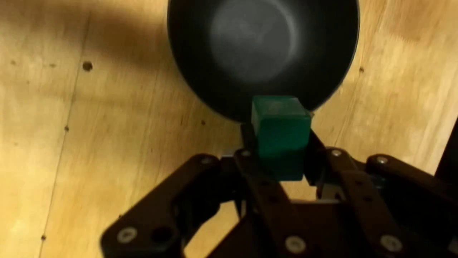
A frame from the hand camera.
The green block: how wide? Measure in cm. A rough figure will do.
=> 3 cm, roughly.
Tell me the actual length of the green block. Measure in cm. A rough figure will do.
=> Somewhere around 5 cm.
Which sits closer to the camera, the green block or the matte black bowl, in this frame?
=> Should be the green block.
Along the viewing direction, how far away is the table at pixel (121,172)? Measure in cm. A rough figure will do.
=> It's about 29 cm away.
